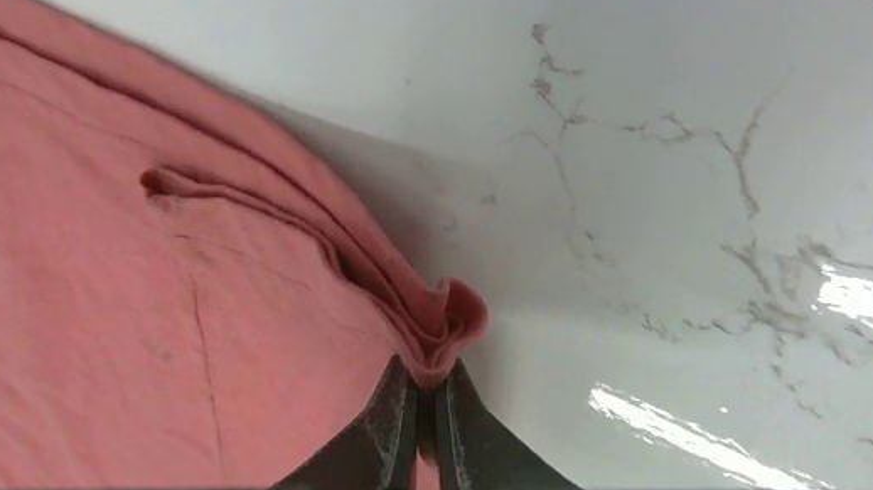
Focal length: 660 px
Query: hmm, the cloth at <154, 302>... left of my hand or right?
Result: left
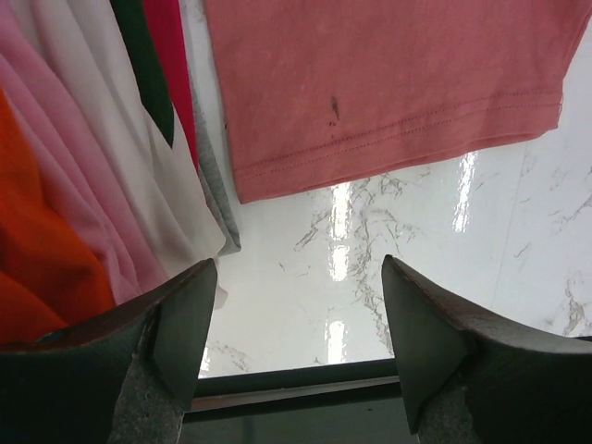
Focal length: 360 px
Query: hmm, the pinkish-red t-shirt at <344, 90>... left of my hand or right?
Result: right
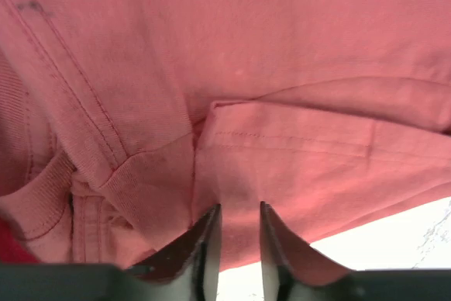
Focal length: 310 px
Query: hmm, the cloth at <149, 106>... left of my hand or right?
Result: left
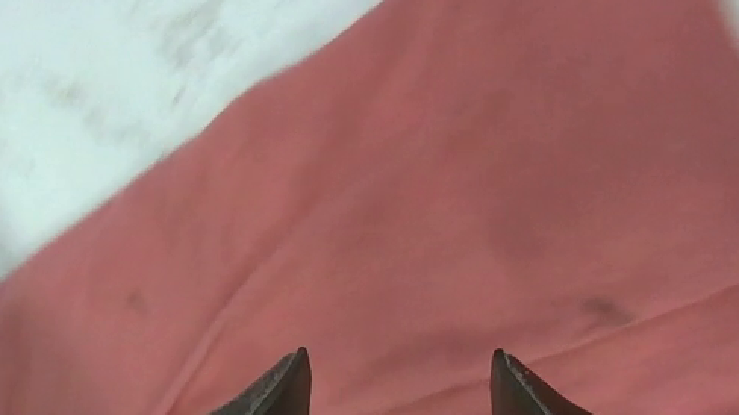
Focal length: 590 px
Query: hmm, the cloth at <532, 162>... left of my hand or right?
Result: right
